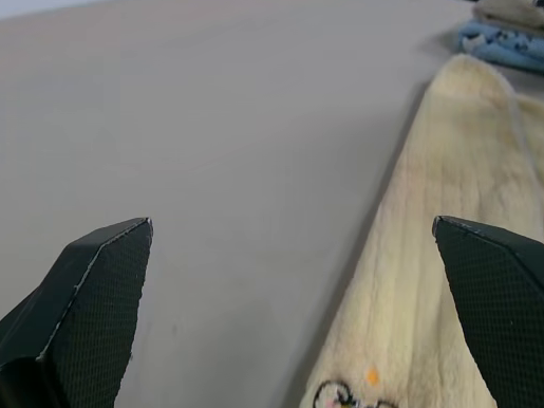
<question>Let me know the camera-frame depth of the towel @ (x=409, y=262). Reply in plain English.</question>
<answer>About 0.222 m from the camera.</answer>
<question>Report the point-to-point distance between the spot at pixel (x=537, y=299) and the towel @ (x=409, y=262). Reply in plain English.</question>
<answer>Roughly 0.159 m.</answer>
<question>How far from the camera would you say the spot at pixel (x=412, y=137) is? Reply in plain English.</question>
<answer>It's about 0.330 m away.</answer>
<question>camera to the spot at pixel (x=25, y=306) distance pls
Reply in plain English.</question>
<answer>0.063 m from the camera.</answer>
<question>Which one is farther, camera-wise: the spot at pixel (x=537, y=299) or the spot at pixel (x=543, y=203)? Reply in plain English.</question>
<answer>That would be the spot at pixel (x=543, y=203).</answer>
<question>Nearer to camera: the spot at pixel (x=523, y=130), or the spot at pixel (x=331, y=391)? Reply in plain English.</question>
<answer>It looks like the spot at pixel (x=331, y=391) is nearer.</answer>
